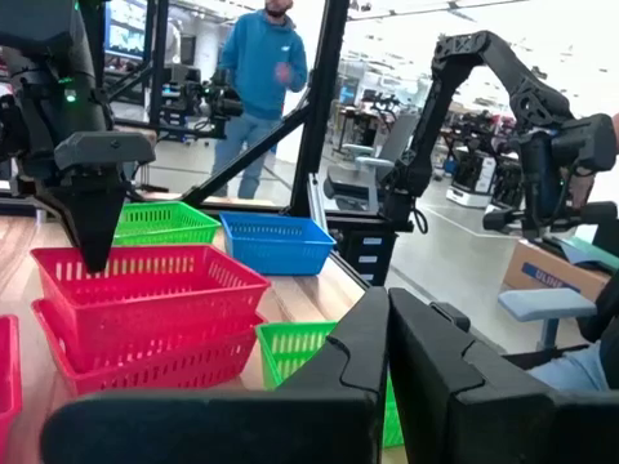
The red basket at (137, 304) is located 0.243 m from the end effector's fingertips.
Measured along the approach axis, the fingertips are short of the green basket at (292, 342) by 0.227 m.
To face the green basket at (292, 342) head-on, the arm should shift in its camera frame down.
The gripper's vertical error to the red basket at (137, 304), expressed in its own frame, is 0.089 m down.
